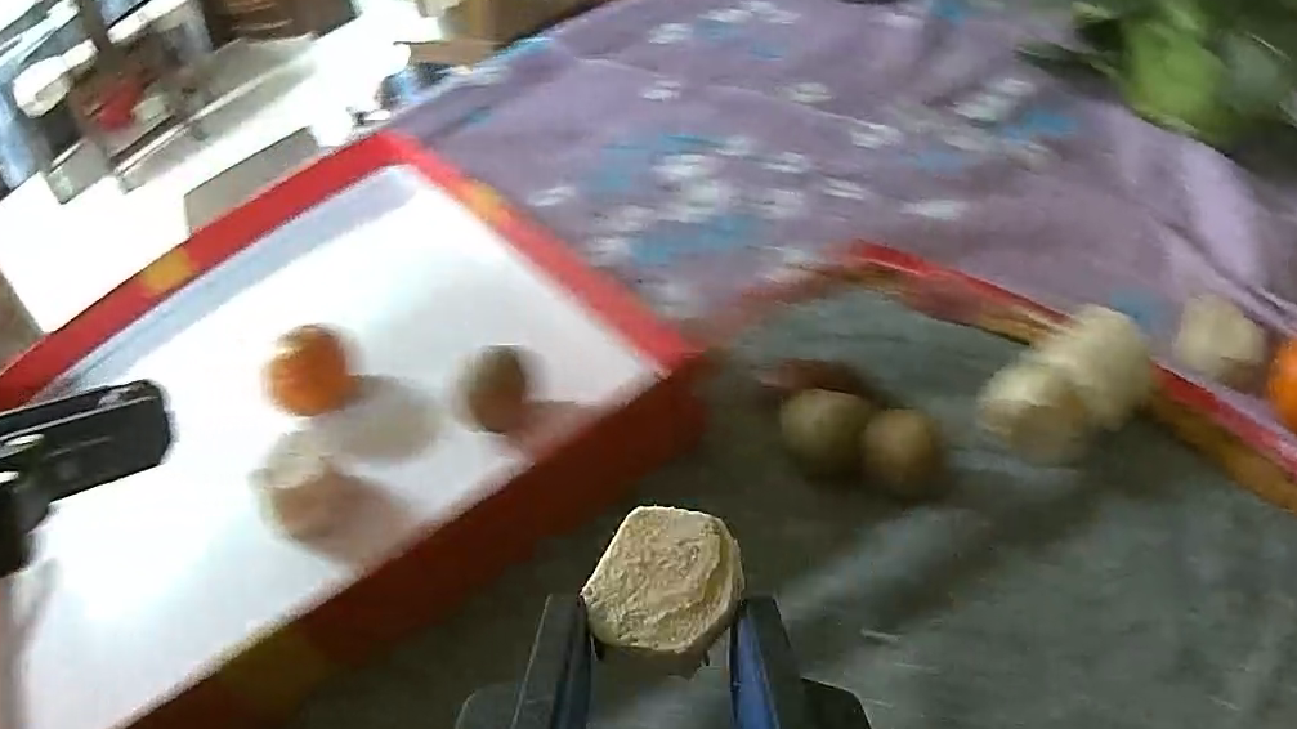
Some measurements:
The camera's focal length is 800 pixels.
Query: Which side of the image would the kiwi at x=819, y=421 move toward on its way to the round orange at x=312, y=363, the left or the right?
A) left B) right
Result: A)
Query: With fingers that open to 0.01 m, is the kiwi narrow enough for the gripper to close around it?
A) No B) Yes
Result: A)
